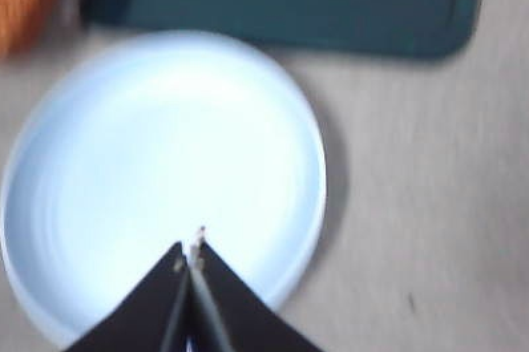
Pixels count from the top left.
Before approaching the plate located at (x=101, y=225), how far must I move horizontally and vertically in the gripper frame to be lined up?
left by 56 millimetres, down by 112 millimetres
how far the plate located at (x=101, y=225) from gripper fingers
about 259 millimetres
